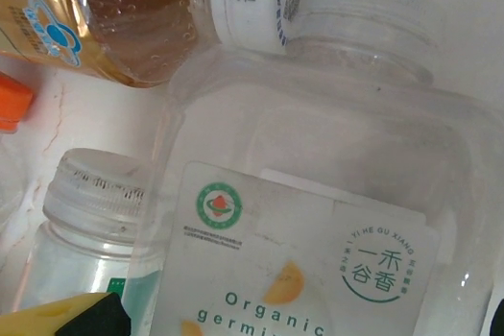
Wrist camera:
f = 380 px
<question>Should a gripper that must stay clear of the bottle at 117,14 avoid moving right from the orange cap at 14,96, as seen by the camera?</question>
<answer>yes</answer>
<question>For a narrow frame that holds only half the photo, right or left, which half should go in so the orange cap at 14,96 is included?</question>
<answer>left</answer>
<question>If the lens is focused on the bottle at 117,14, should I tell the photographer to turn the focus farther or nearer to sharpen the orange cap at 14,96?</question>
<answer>farther</answer>
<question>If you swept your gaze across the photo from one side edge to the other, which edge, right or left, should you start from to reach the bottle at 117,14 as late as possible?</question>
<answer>right</answer>
